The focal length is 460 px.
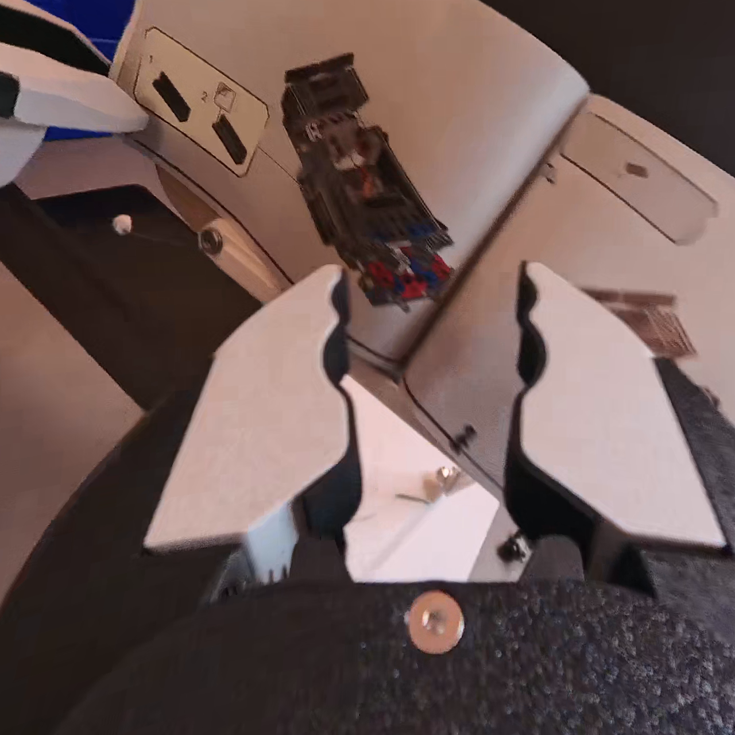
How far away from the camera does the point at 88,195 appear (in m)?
0.429

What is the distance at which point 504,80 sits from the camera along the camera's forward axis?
0.132 metres

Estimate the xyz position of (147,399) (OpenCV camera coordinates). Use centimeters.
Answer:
(-13.9, 1.6, 33.5)

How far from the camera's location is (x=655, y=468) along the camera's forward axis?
0.067 m

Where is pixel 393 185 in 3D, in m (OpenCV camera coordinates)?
(0.010, -0.065, 0.156)

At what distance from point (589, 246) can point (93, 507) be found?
0.147m

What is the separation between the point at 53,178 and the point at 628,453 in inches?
19.98

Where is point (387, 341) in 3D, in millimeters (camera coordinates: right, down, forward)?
(10, -11, 181)

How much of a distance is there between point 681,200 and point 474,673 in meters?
0.149

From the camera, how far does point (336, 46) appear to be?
0.503ft

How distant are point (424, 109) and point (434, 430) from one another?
11.9cm

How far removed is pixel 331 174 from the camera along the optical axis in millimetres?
168

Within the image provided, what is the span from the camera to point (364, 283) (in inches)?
6.83

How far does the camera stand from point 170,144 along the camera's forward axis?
0.681 feet

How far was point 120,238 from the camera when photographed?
0.412 meters

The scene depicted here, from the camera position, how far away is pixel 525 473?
0.234ft
